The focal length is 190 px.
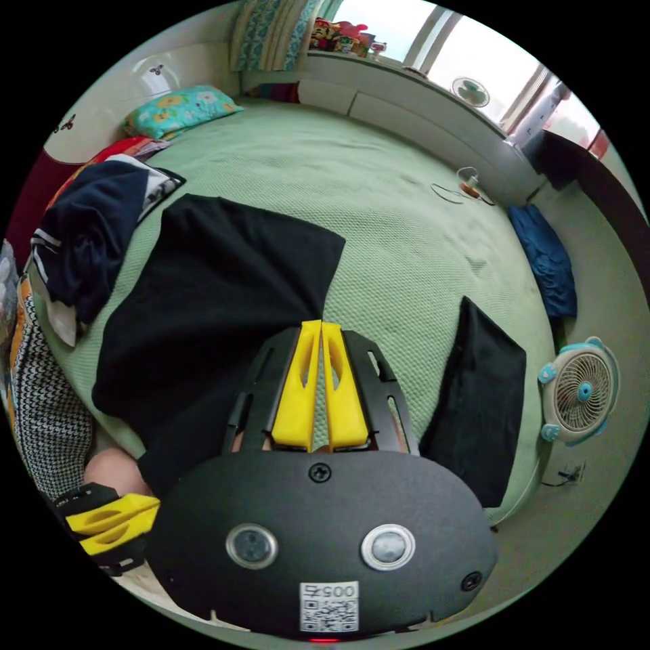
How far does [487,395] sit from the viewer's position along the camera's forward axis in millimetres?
233

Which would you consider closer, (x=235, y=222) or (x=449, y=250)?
(x=235, y=222)

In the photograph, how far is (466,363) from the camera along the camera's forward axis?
0.23 metres

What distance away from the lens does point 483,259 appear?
407mm

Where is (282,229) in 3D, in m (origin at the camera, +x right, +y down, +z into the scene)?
(-0.067, -0.149, 0.259)

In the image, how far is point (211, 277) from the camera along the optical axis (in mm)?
221

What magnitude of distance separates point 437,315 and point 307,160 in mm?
491

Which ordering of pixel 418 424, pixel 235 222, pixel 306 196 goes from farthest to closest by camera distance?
pixel 306 196
pixel 235 222
pixel 418 424

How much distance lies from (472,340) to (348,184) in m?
0.42

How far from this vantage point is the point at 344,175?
0.39 metres

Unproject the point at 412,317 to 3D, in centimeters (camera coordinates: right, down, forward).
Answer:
(12.9, -1.6, 26.8)

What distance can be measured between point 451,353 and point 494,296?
0.28 meters

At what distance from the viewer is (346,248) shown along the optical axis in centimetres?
29.0

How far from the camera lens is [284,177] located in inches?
12.98

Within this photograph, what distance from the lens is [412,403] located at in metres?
0.22

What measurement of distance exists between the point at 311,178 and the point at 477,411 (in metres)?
0.55

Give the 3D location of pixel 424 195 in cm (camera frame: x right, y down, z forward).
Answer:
(30.7, -41.4, 45.9)

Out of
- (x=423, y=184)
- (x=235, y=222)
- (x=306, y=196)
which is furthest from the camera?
(x=423, y=184)

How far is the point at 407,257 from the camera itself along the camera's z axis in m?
0.32

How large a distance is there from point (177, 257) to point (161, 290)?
0.193 ft

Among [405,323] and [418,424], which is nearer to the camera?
[418,424]

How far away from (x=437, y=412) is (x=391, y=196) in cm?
48.5

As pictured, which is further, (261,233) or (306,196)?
(306,196)
